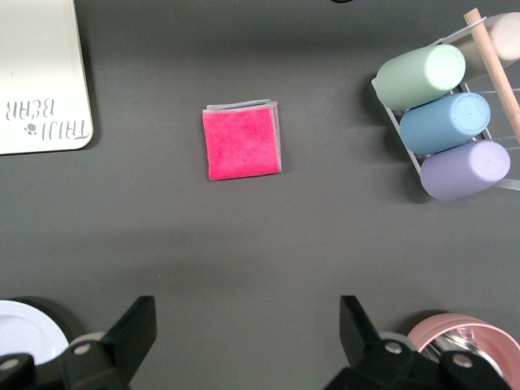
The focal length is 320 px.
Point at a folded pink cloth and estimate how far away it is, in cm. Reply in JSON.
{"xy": [241, 144], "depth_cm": 51.0}
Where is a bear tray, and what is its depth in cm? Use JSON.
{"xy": [36, 73], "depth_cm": 50.5}
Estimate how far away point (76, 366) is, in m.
0.097
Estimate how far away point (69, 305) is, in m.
0.568
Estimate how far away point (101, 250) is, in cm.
55.2
